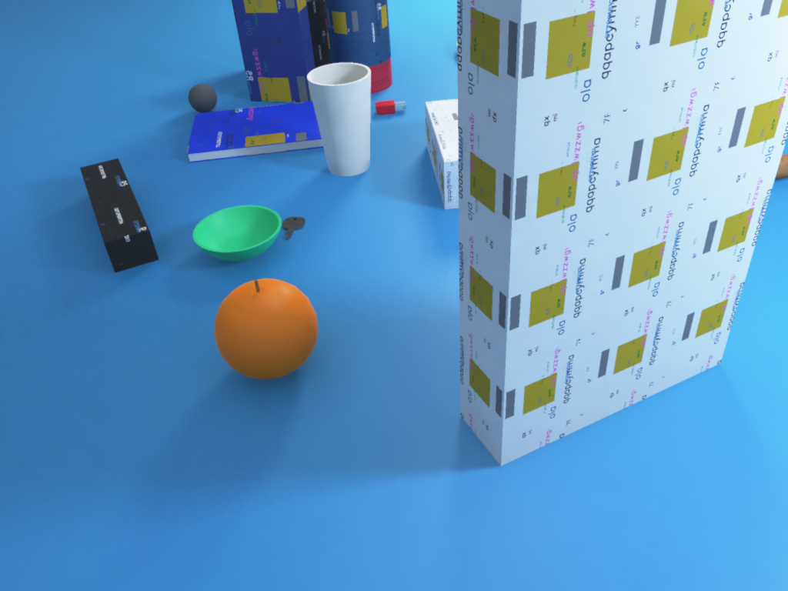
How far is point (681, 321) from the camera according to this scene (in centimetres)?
48.5

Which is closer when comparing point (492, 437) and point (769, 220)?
point (492, 437)

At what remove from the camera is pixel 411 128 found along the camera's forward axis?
925 mm

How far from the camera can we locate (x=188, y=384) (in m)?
0.562

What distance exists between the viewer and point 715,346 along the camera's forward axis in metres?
0.525

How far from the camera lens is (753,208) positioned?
1.486ft

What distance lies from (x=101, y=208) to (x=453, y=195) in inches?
14.38

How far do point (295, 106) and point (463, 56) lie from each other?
26.10 inches

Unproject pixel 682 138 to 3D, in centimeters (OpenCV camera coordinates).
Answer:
(15.8, -8.6, 38.7)

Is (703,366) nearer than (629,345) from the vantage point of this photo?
No

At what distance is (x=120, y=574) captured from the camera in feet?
1.415

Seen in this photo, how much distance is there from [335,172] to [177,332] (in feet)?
0.998

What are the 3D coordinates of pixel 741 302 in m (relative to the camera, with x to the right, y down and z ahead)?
(0.296, 0.006, 0.599)

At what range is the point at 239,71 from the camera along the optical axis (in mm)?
1141

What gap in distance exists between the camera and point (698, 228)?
0.437 meters

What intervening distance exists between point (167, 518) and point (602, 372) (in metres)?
0.304

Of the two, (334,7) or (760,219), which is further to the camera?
(334,7)
